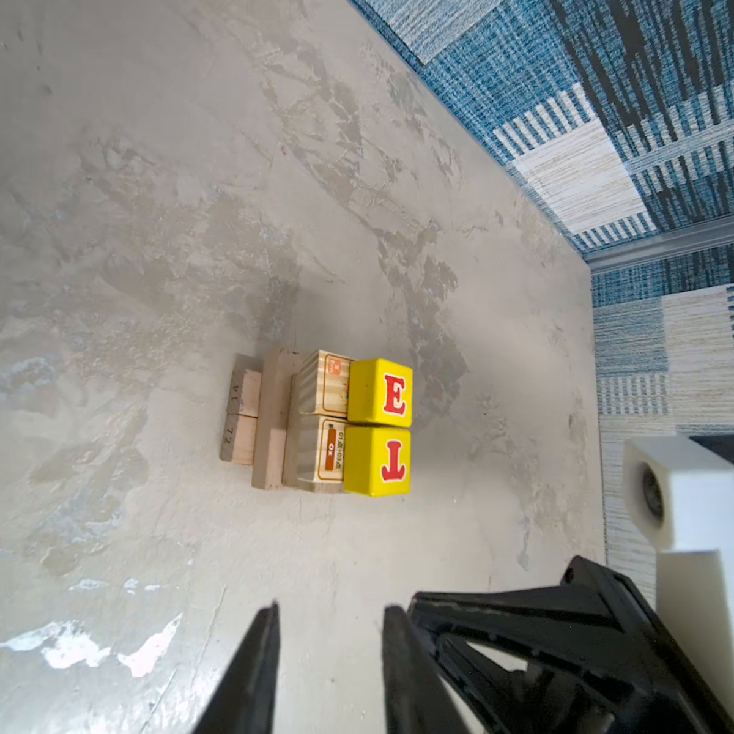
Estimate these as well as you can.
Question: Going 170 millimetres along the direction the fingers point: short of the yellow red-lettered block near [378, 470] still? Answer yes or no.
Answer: no

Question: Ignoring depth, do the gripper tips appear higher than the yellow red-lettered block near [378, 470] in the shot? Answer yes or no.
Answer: no

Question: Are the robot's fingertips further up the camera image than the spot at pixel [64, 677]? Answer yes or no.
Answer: yes

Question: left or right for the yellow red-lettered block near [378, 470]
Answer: right

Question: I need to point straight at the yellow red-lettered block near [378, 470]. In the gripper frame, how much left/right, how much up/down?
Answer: 23 millimetres to the right, 43 millimetres down

